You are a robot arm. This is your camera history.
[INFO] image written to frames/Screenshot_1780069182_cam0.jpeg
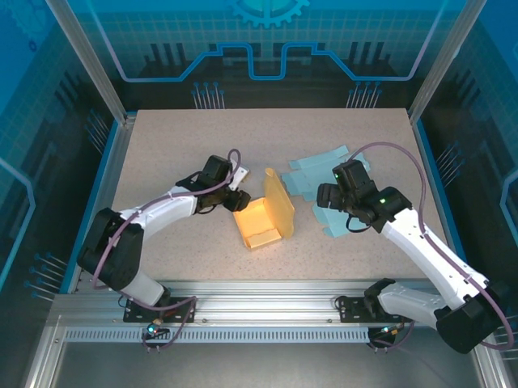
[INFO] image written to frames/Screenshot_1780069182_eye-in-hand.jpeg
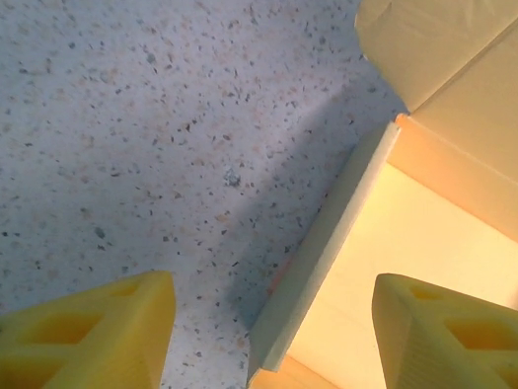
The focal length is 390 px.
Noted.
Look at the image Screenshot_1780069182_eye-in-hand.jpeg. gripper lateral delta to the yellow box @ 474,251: right by 9.4 cm
